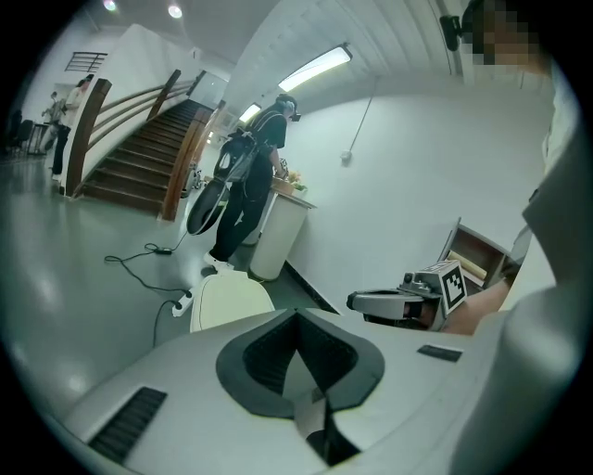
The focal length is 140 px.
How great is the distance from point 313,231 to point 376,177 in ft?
2.524

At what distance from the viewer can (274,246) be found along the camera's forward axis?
1173 millimetres

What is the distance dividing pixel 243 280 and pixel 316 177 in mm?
1418

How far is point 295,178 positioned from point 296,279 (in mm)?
1168

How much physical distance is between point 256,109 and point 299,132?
1499 millimetres

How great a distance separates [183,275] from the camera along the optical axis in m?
0.817

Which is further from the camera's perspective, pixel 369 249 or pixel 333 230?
pixel 333 230

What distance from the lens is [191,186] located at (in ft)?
8.816

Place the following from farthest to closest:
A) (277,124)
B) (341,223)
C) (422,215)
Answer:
(341,223) → (277,124) → (422,215)

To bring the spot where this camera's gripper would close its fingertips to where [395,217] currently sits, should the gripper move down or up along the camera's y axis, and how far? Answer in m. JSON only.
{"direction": "up", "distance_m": 0.189}

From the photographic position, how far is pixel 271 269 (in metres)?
1.231

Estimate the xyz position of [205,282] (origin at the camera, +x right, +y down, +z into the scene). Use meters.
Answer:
(-0.268, 0.135, 0.361)

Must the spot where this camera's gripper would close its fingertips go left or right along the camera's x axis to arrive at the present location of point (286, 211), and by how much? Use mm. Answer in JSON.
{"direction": "left", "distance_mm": 81}

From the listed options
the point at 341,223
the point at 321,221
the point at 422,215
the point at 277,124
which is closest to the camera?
the point at 422,215

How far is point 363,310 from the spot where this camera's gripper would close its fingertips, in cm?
12.3

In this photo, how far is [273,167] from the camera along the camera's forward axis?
1.074 metres

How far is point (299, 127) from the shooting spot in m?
2.010

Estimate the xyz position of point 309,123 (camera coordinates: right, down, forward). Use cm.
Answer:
(21.4, -174.7, 181.7)

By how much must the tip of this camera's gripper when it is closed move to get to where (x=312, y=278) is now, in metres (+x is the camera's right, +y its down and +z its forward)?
(0.155, 0.360, 1.225)

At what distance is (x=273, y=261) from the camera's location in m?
1.215

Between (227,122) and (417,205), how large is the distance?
593.6 cm

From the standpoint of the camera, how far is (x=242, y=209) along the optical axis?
104.5cm

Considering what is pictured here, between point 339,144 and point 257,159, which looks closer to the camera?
point 257,159

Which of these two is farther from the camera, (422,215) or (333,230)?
(333,230)

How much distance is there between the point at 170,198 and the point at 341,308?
6.901 ft

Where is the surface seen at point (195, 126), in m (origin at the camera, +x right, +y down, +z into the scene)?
(-1.088, -1.188, 1.078)

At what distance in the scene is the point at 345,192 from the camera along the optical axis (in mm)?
1211
